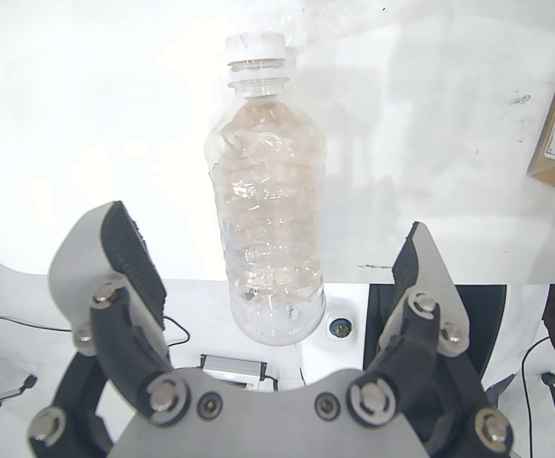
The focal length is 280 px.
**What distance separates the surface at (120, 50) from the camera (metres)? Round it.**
0.16 metres

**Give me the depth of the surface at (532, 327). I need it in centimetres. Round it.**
65 centimetres

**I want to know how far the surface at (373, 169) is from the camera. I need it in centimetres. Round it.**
19 centimetres

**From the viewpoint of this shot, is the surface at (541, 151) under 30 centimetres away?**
yes

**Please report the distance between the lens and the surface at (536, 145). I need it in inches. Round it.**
7 inches

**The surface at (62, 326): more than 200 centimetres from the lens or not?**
no

